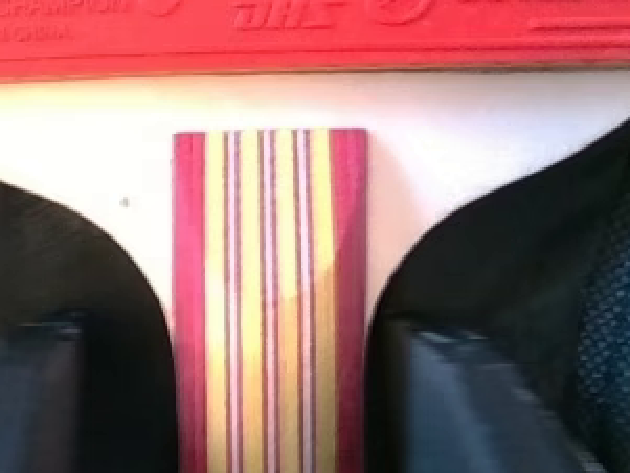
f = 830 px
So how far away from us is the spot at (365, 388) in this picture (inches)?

3.8

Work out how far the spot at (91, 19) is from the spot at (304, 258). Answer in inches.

1.4

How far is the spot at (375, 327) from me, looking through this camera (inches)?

3.9

